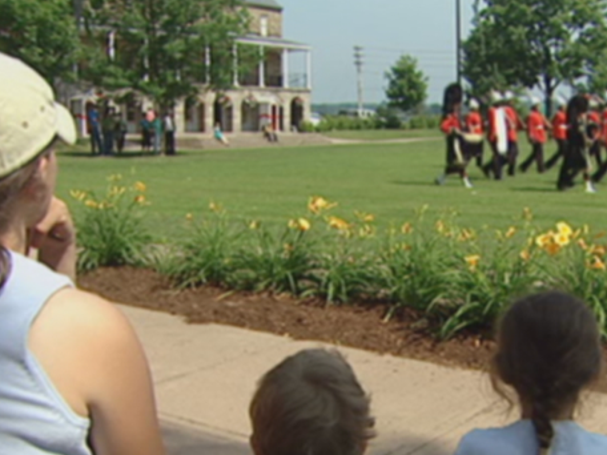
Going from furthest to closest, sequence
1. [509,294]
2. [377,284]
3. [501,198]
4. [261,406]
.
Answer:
1. [501,198]
2. [377,284]
3. [509,294]
4. [261,406]

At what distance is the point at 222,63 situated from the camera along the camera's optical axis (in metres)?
38.7

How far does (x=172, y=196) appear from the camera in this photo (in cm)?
1822

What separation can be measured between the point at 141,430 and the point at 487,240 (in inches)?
345

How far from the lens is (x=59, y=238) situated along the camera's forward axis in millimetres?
2607

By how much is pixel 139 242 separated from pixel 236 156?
2806 centimetres

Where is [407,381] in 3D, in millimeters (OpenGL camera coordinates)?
(588, -866, -5489)

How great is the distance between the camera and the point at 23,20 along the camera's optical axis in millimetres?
28058

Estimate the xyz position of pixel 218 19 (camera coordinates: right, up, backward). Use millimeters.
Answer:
(-3254, 8058, -38223)

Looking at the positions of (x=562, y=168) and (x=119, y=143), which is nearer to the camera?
(x=562, y=168)

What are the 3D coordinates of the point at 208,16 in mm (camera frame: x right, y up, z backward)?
(-3698, 8235, -38596)

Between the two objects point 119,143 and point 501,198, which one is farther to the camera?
point 119,143

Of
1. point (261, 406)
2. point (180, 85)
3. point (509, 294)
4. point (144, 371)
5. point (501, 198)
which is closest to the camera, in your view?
point (144, 371)

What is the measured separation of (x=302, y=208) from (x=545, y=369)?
12646 millimetres

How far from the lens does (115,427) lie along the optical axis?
174 cm

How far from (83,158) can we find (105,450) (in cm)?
3501

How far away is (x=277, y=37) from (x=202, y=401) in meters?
74.2

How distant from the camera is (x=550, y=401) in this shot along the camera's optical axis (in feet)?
7.88

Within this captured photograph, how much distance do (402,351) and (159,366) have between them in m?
1.50

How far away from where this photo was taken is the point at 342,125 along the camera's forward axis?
71684mm

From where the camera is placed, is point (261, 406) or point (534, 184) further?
point (534, 184)

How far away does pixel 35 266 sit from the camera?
1.79 meters

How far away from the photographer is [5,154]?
6.02 ft
